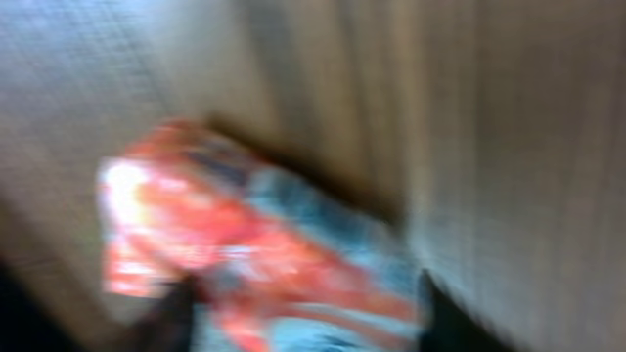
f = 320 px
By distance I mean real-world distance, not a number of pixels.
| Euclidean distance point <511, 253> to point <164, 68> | 12.3 centimetres. |
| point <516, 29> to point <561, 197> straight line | 5.5 centimetres. |
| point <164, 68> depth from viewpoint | 8.3 centimetres. |
